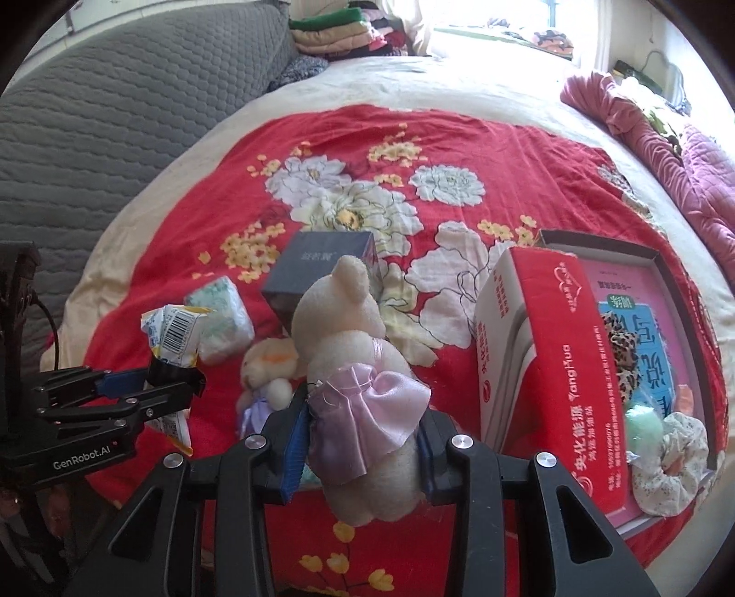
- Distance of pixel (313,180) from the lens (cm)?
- 39.7 centimetres
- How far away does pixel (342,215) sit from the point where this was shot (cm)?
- 33.1 centimetres
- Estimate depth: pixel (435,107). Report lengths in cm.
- 54.3 centimetres
